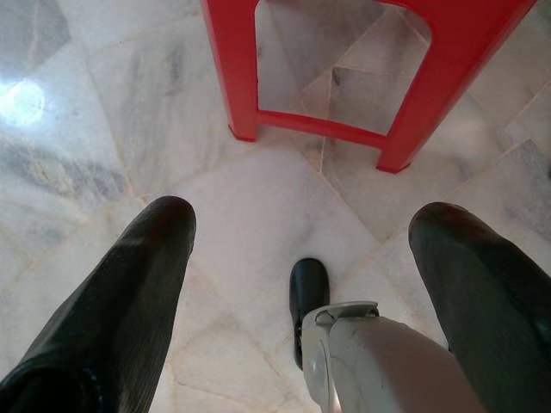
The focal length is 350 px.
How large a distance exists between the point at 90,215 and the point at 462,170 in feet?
2.304

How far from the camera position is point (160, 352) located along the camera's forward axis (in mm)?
76

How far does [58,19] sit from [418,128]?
2.416 feet

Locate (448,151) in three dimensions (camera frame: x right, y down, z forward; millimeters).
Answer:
(316, -101, 638)

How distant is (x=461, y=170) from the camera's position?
63.4cm

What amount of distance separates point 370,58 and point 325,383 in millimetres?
588

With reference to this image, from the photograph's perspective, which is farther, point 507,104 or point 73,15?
point 73,15

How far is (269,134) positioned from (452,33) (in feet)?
1.326

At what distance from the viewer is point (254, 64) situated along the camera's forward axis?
0.412 meters

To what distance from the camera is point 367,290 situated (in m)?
0.622

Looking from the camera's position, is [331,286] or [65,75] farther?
[65,75]

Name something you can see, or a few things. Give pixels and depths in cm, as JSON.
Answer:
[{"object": "marble floor", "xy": [21, 102], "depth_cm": 69.3}]

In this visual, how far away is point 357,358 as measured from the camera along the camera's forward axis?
0.206 metres

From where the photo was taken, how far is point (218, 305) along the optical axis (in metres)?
0.633

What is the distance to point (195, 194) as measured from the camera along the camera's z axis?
2.142ft

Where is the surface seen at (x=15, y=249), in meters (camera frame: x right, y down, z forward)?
(-0.507, 0.083, 0.666)

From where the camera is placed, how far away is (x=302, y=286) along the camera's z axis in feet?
1.978

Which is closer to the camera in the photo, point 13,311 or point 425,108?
point 425,108
